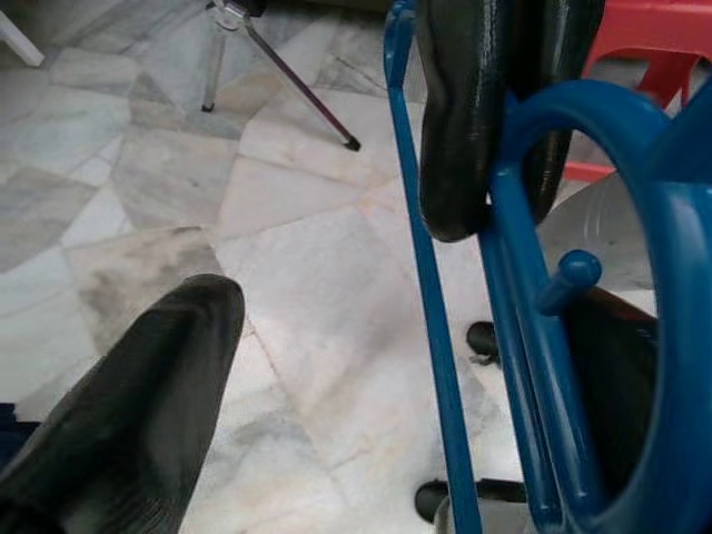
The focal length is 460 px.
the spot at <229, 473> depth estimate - 79 cm
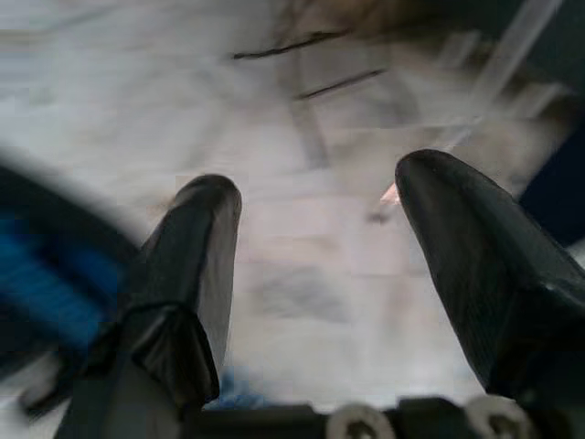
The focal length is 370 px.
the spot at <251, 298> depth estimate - 81 cm
